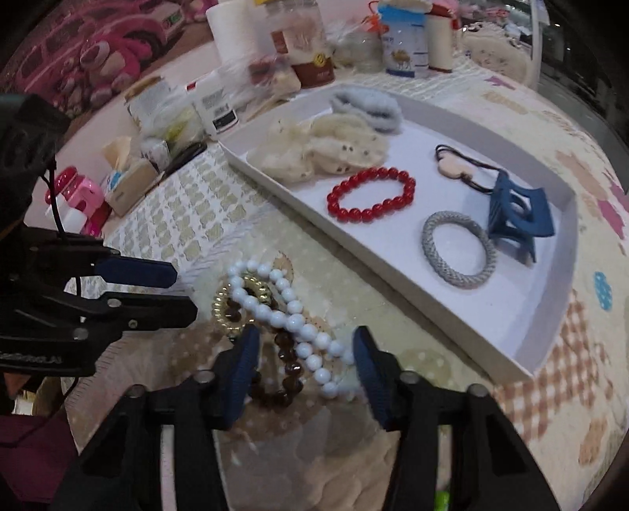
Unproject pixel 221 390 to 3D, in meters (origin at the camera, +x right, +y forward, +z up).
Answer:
(-0.028, 0.072, -0.042)

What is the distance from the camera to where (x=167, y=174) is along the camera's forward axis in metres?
0.294

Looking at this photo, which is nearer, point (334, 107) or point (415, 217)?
point (415, 217)

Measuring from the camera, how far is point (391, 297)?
0.140 metres

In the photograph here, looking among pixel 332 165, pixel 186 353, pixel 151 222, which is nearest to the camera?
pixel 186 353

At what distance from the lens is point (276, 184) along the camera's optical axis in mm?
168

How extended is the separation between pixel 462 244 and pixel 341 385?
0.125 meters

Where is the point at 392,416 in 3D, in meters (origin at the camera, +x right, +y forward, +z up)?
(0.029, 0.063, -0.047)

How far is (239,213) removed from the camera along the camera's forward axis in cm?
21.1

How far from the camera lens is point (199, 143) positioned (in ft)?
1.034

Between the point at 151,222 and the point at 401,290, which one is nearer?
the point at 401,290

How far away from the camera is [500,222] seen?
119mm

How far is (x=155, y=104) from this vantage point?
0.874ft

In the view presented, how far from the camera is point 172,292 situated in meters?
0.182

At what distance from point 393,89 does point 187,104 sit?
35.0cm

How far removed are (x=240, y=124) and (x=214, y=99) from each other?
71 mm

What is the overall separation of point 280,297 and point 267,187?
10.5 centimetres
